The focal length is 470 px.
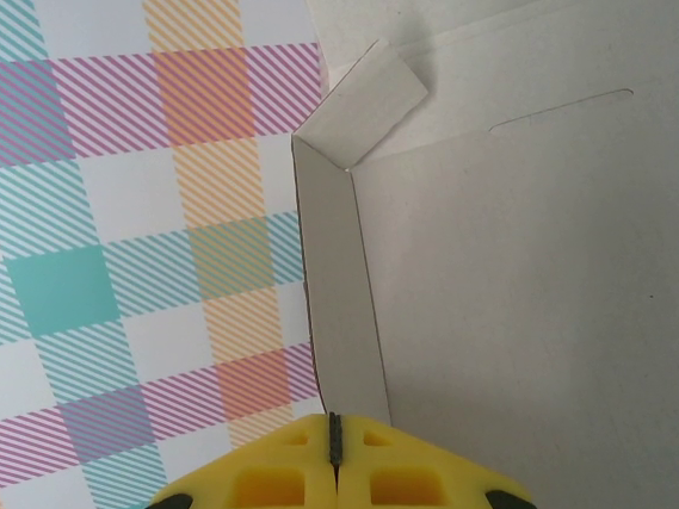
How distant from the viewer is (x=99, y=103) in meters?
0.44

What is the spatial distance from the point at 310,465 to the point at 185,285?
0.48m

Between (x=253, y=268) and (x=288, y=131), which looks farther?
(x=253, y=268)

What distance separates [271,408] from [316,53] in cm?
43.8

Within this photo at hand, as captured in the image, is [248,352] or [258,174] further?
[248,352]

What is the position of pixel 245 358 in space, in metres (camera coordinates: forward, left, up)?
(0.578, 0.117, -0.129)

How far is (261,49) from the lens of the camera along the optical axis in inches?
18.73

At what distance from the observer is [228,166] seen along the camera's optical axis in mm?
500

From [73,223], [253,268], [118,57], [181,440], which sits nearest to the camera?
[118,57]

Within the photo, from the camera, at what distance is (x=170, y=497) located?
6.5 cm

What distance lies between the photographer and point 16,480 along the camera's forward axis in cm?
52.1

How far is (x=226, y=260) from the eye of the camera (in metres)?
0.53

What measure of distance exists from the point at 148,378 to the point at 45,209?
0.22 m

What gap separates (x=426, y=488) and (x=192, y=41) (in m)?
0.48

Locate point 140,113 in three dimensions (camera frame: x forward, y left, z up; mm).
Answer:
(454, 194, 137)

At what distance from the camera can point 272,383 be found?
1.979ft

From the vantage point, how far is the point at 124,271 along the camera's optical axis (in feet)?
1.62

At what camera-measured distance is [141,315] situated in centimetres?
51.5

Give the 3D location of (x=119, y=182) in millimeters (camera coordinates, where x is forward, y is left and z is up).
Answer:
(466, 220, 72)

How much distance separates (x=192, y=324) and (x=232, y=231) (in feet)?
0.39

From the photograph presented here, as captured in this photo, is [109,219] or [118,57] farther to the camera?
[109,219]

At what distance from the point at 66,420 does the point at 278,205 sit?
13.55 inches

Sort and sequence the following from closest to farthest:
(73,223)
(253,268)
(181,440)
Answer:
1. (73,223)
2. (253,268)
3. (181,440)
